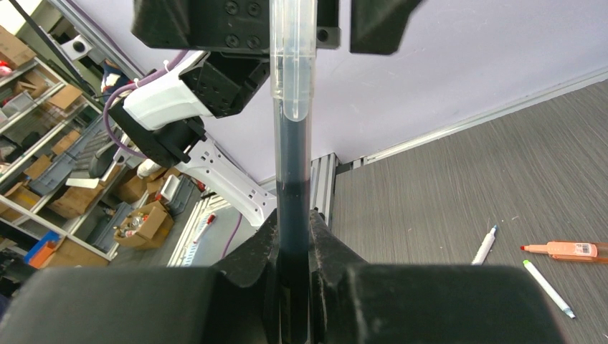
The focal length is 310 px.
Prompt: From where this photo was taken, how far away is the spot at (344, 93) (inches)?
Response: 29.1 inches

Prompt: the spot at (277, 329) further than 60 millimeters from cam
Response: Yes

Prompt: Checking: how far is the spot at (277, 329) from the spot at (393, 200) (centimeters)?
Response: 58.1 centimeters

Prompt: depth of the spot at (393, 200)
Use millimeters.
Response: 643 millimeters

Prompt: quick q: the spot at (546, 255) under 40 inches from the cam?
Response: Yes

